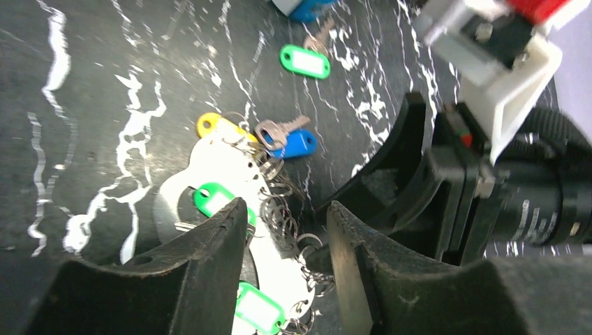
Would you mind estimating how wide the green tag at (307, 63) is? 2.2 centimetres
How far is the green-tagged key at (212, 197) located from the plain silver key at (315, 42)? 16.7 centimetres
